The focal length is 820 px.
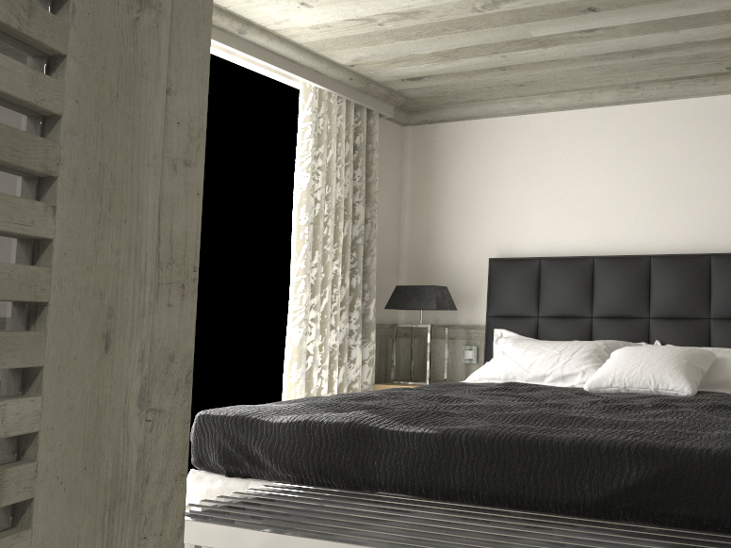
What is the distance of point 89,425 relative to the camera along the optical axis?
1.01m

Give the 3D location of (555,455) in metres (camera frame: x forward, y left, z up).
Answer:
(2.59, -0.60, -0.58)

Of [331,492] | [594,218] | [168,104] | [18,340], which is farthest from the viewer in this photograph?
[594,218]

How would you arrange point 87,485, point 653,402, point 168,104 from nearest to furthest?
point 87,485 < point 168,104 < point 653,402

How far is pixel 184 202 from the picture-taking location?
120cm

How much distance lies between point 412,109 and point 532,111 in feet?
3.23

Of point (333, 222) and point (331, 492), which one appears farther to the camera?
point (333, 222)

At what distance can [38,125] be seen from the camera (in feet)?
3.09

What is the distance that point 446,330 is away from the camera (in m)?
5.92

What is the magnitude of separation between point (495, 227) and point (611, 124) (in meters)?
1.14

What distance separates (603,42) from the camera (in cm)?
457

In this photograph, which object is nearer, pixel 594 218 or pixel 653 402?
pixel 653 402

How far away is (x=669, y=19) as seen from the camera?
4.13 m

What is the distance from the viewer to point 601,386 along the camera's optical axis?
4.39 m

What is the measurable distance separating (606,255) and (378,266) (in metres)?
1.73

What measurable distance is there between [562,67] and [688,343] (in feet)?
6.34

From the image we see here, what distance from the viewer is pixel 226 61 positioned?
5134 mm

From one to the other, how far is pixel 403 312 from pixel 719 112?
9.07 feet

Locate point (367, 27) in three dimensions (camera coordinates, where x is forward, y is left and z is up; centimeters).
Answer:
(465, -1, 138)

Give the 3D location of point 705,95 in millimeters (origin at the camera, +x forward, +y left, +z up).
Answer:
(5137, -2235, 1187)

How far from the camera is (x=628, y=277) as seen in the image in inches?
206

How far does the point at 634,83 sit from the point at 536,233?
1.26 m

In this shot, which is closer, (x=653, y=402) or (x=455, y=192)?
(x=653, y=402)
